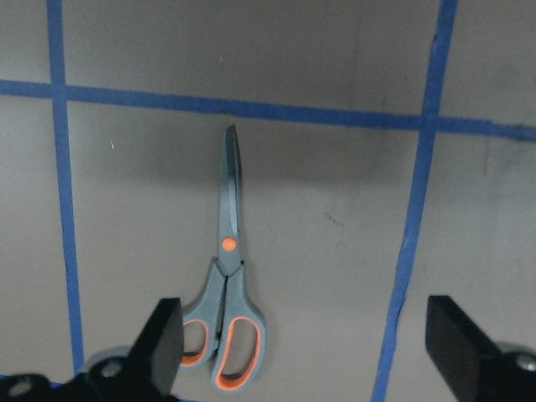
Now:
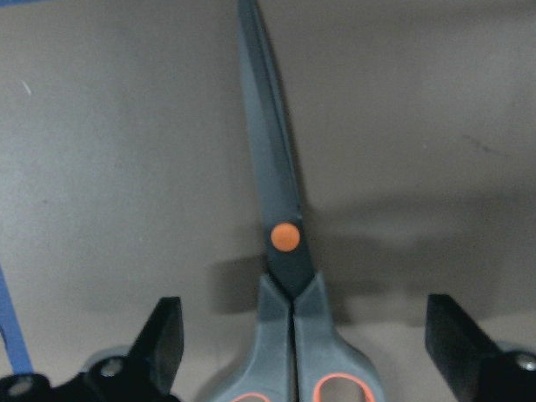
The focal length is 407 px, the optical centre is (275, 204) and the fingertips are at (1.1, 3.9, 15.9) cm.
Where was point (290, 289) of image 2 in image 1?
[227, 269]
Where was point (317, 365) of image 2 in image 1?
[234, 310]
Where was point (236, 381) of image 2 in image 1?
[191, 311]
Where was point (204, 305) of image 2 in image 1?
[181, 271]
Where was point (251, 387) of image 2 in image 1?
[198, 316]
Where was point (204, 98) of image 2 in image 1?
[200, 171]
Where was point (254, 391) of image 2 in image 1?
[199, 318]
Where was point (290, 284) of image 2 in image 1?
[227, 267]
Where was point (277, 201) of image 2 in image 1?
[228, 226]
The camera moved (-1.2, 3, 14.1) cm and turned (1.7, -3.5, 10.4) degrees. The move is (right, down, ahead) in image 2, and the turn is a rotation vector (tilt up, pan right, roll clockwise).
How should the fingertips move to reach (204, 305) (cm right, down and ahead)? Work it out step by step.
In image 1: (181, 271)
Lens distortion: small
With the camera's turn undone = (181, 271) rotated by (-1.7, 3.5, -10.4) degrees = (221, 296)
Parallax in x = 221 - 204 = 17 px
Pixels from centre = 221 - 275 = -54 px
Depth = (focal length * move right - pixels from centre * move ahead) / parallax = (407 * (-1.2) - (-54) * 14.1) / 17 = (-488.4 - (-761.4)) / 17 = 273 / 17 = 16.1 cm
Right of the camera = (x - centre x) * depth / focal length = (204 - 275) * 16.1 / 407 = -2.8 cm
Down from the camera = (y - centre y) * depth / focal length = (305 - 204) * 16.1 / 407 = 4.0 cm
From the fingertips = (right, down, depth) - fingertips = (-2.8, 4.0, 16.1) - (1.1, 3.9, 15.9) = (-3.9, 0.1, 0.2) cm
Would closing now pinch that exact spot? maybe
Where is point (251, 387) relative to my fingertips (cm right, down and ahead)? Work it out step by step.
In image 1: (198, 316)
Lens distortion: small
With the camera's turn undone = (198, 316) rotated by (-1.7, 3.5, -10.4) degrees = (245, 338)
Parallax in y = 338 - 387 = -49 px
Pixels from centre = 338 - 204 = 134 px
Depth = (focal length * move down - pixels from centre * move ahead) / parallax = (407 * 3 - 134 * 14.1) / (-49) = (1221 - 1889.4) / (-49) = -668.4 / (-49) = 13.6 cm
Right of the camera = (x - centre x) * depth / focal length = (251 - 275) * 13.6 / 407 = -0.8 cm
Down from the camera = (y - centre y) * depth / focal length = (387 - 204) * 13.6 / 407 = 6.1 cm
From the fingertips = (right, down, depth) - fingertips = (-0.8, 6.1, 13.6) - (1.1, 3.9, 15.9) = (-1.9, 2.2, -2.3) cm
Would closing now pinch that exact spot? maybe
